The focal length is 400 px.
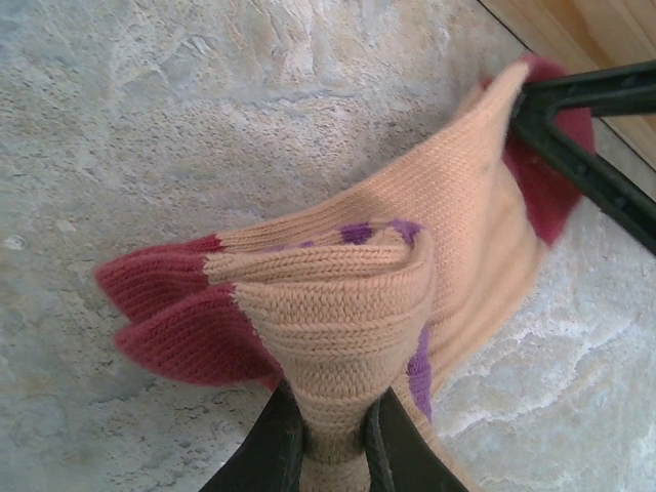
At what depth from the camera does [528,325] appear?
0.553 ft

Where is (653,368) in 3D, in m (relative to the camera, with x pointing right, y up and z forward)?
(0.174, -0.064, 0.212)

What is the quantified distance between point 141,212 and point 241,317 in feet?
0.138

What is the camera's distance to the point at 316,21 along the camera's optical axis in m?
0.127

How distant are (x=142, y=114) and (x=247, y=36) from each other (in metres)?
0.039

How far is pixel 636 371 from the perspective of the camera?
20.5 cm

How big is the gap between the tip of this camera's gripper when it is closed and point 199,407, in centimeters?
4.0

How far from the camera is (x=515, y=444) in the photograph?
16.4 cm

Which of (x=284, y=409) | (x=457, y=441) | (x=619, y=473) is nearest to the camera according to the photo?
(x=284, y=409)

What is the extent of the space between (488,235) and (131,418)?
0.121 metres

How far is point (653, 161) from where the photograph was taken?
8.19 inches

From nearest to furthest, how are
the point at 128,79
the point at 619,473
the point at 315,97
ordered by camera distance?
the point at 128,79
the point at 315,97
the point at 619,473

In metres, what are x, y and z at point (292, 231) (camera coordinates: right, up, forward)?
(-0.009, 0.005, 0.111)

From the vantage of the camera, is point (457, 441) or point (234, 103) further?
point (457, 441)

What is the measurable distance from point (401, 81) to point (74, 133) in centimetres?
10.3

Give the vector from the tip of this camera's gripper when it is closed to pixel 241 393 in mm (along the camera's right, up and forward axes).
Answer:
(-26, -8, 19)

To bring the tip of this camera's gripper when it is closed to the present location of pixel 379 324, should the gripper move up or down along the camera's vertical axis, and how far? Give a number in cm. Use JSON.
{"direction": "up", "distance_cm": 1.9}

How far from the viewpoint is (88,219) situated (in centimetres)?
9.8

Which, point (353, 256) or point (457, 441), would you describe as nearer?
point (353, 256)

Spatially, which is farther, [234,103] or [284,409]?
[234,103]

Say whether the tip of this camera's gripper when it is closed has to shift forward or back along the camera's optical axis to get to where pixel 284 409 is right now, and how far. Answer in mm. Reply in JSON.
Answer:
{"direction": "back", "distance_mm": 25}

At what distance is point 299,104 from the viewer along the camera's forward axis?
0.406 feet

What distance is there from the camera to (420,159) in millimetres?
122

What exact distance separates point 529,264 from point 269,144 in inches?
4.29

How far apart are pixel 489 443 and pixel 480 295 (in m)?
0.064

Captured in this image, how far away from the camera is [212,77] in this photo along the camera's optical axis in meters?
0.112

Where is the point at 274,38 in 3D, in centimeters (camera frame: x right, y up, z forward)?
(-1.6, 6.3, 12.0)
